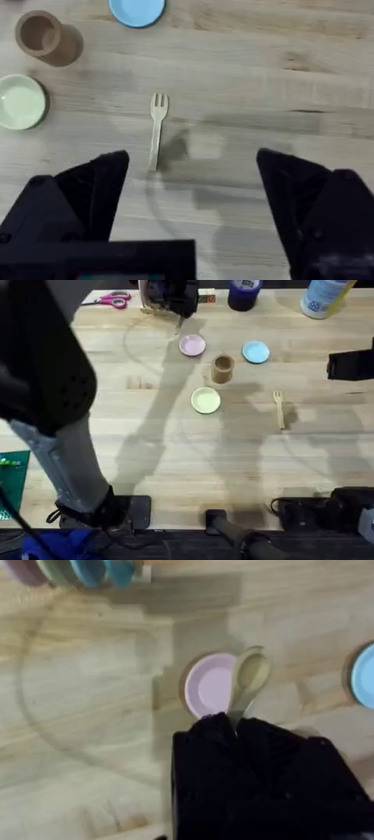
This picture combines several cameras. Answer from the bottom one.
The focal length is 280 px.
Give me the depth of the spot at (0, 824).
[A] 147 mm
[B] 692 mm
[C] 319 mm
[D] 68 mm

[C] 319 mm

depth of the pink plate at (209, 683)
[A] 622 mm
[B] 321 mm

[B] 321 mm

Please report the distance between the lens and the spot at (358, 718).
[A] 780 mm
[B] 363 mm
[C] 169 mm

[B] 363 mm

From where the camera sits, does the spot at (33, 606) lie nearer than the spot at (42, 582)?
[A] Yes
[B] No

[B] No

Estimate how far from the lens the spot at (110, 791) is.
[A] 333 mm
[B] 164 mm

[A] 333 mm

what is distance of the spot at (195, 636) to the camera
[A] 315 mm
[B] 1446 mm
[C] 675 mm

[A] 315 mm

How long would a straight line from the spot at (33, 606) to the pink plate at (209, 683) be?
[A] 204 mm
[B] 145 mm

[A] 204 mm

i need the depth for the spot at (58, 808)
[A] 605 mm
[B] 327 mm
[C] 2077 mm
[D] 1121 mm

[B] 327 mm

